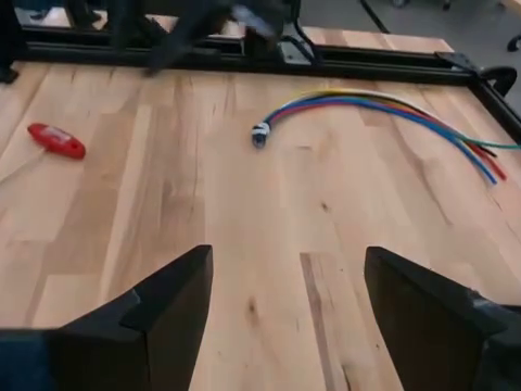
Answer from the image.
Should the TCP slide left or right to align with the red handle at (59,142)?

left

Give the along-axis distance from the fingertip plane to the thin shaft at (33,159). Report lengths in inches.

10.8 inches

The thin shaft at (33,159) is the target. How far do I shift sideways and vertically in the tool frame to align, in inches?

left 10.2 inches and down 1.6 inches

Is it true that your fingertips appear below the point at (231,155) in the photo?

yes

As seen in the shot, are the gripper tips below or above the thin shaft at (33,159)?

below

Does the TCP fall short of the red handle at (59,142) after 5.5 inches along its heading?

yes

